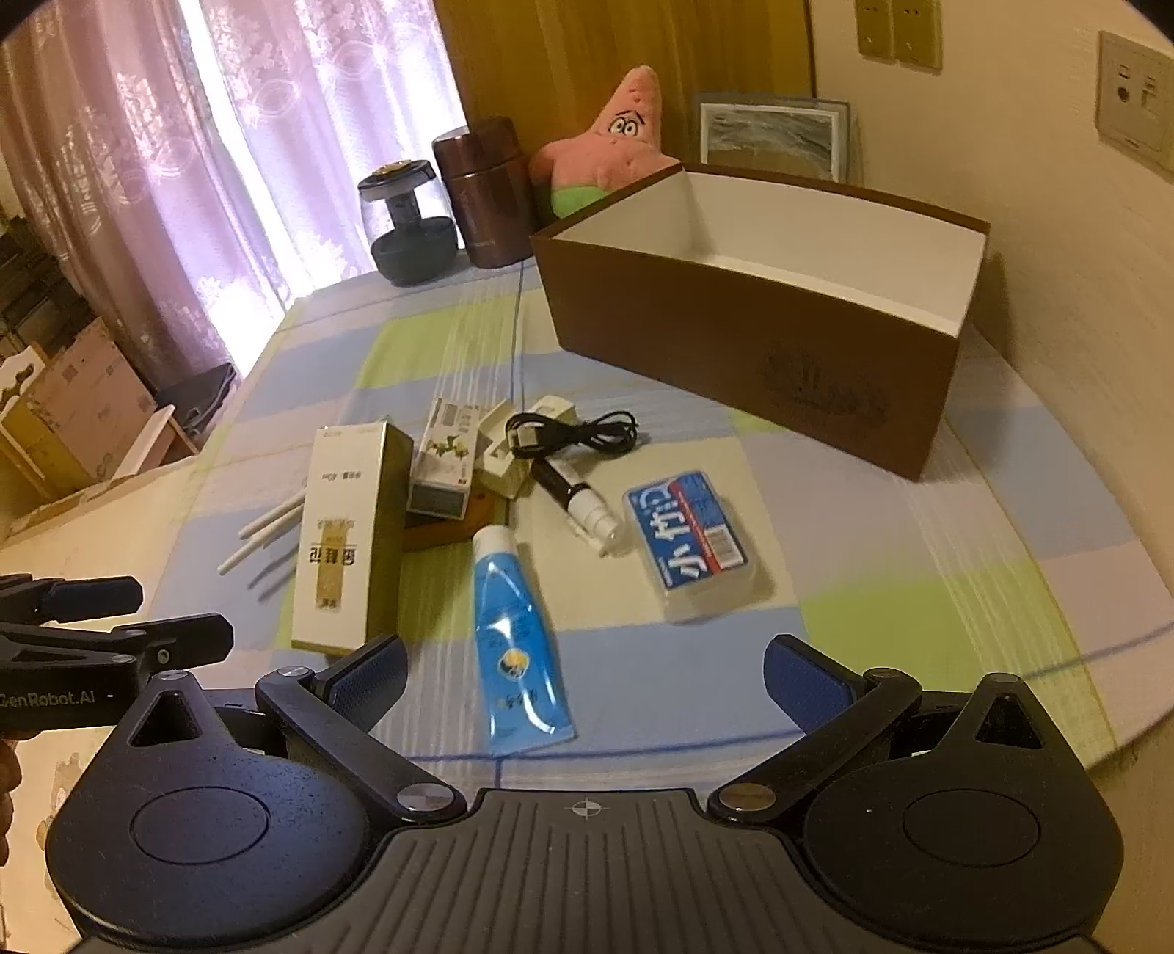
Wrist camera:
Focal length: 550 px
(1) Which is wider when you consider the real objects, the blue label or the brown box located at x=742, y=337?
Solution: the brown box
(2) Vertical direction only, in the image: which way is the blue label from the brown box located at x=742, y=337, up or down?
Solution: down
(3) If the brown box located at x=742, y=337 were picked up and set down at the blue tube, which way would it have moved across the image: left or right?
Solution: left
